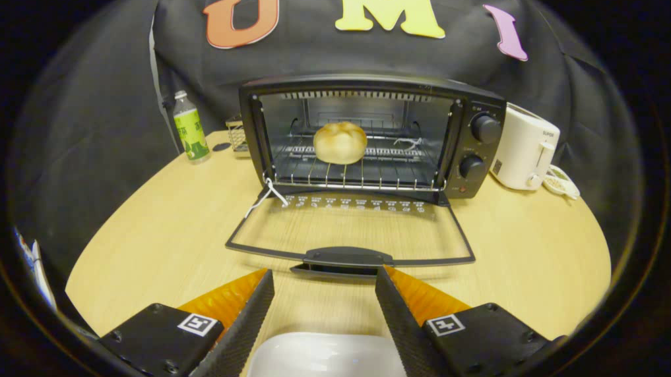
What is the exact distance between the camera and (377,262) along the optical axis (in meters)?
0.170

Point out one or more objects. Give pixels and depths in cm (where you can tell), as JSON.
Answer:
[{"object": "white appliance", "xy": [524, 147]}, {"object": "wire rack", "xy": [354, 172]}, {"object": "round bread roll", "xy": [340, 142], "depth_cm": 26.6}, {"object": "black toaster oven", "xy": [466, 139], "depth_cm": 21.9}, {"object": "empty white plate", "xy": [328, 376]}, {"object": "small wire holder", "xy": [237, 134]}]

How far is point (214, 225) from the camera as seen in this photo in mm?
281

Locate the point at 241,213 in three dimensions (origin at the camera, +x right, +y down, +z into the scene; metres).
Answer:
(-0.145, 0.044, 0.305)

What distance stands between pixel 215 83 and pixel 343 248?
2.386 feet

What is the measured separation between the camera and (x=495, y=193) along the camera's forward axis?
317mm

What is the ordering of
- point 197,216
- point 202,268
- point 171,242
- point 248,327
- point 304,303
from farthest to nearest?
point 197,216
point 171,242
point 202,268
point 304,303
point 248,327

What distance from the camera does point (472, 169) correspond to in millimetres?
232

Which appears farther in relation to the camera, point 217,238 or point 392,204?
point 392,204

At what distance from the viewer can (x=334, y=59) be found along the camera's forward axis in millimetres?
515

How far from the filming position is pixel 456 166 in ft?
0.807

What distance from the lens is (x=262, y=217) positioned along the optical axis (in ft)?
0.972

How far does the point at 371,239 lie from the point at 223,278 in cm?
18.8

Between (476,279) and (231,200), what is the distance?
387mm

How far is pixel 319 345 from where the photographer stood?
0.433ft

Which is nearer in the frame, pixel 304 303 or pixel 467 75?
pixel 304 303

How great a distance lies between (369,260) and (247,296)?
10.9 centimetres

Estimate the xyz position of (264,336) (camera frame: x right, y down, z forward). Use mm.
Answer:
(-65, 161, 143)
